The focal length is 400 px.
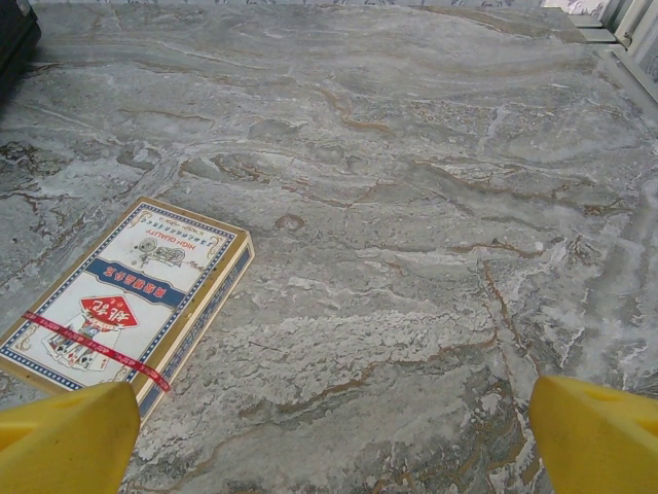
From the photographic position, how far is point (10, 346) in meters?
0.144

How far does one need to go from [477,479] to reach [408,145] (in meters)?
0.177

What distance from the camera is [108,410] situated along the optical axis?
8.3 cm

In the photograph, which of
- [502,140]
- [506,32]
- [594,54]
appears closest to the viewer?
[502,140]

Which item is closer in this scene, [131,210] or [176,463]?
[176,463]

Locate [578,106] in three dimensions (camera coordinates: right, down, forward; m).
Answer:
(0.168, -0.096, 0.270)

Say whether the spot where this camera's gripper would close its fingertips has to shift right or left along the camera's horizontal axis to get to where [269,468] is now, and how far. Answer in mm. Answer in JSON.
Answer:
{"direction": "left", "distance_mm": 22}

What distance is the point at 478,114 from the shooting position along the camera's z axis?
0.861 ft

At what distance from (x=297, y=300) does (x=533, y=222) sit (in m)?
0.127

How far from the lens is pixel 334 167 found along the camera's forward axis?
0.756ft

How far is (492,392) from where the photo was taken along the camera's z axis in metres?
0.153

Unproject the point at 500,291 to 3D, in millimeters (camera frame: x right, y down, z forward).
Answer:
(77, 20, 180)

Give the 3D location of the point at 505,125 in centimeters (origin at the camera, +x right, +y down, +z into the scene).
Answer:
(11.2, -7.9, 25.7)

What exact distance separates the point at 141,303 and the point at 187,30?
0.274m

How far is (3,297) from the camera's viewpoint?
177mm

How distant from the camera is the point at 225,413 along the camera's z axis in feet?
0.485

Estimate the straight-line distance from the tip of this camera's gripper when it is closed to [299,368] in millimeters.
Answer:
67

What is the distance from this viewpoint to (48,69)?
293 millimetres

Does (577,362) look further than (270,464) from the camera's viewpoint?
Yes

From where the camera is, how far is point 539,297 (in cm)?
17.9

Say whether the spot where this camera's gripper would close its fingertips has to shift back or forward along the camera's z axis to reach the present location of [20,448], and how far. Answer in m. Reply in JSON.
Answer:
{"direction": "back", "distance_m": 0.029}

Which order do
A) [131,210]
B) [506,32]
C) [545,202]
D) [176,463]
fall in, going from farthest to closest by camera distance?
[506,32] → [545,202] → [131,210] → [176,463]

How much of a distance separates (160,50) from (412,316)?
11.21 inches

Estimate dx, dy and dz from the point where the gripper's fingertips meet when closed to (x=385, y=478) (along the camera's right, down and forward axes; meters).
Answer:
(0.018, 0.043, 0.042)

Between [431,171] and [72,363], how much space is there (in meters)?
0.192

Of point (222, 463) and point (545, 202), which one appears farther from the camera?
point (545, 202)

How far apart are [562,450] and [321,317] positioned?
0.105 meters
